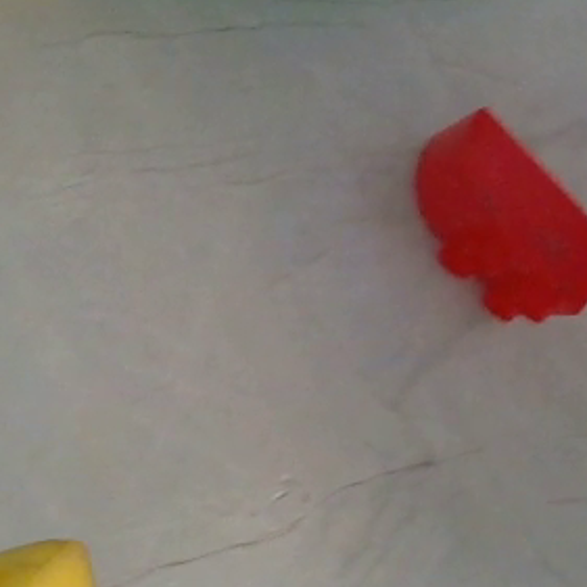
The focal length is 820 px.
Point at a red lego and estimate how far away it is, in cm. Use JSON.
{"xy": [506, 222], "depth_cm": 17.8}
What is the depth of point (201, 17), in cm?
19.2
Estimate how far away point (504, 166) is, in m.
0.179
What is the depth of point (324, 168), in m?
0.199
